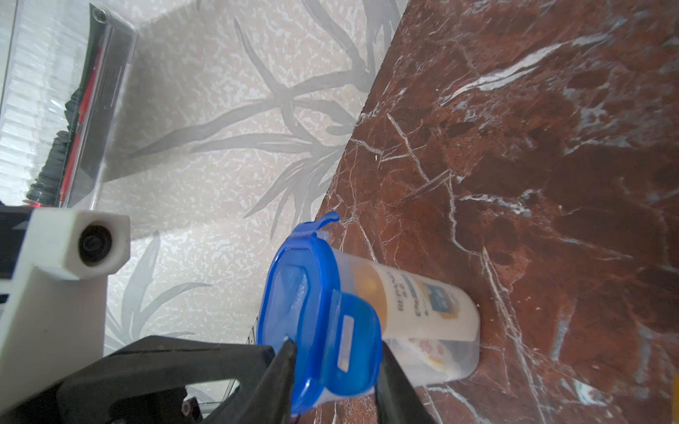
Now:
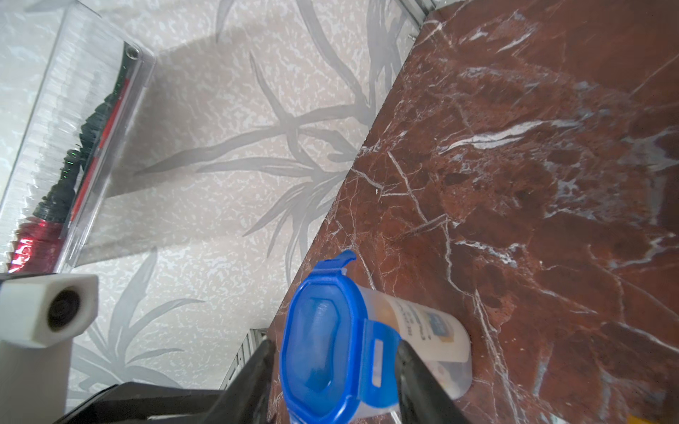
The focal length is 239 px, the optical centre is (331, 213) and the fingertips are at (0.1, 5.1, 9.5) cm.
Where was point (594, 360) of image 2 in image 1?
[629, 314]
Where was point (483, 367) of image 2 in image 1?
[493, 332]
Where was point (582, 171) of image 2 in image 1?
[613, 91]
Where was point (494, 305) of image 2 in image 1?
[505, 262]
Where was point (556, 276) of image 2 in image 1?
[580, 220]
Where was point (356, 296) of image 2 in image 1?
[328, 261]
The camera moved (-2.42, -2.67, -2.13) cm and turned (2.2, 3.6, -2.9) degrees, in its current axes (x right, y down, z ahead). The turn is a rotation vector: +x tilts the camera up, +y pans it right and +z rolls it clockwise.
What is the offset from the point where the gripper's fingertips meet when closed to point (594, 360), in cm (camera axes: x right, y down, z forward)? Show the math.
In image 1: (629, 314)
Lens distortion: small, but non-square pixels can throw off triangulation
Depth by eye ≈ 15.5 cm
Right of the camera ≈ 17.1 cm
Down from the camera ≈ 9.0 cm
From the fingertips = (right, down, depth) − fingertips = (17.1, 9.0, 15.5) − (0.1, 5.1, 9.5) = (17.0, 3.9, 6.0) cm
Would the fingertips close on that exact spot? no
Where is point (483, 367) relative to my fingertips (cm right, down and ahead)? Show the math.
In image 1: (493, 332)
Lens distortion: small, but non-square pixels can throw off triangulation
Depth by eye ≈ 19.8 cm
Right of the camera ≈ 12.7 cm
Down from the camera ≈ 12.0 cm
From the fingertips = (right, down, depth) − fingertips = (12.7, 12.0, 19.8) − (0.1, 5.1, 9.5) = (12.6, 6.9, 10.3) cm
Would the fingertips close on that exact spot? no
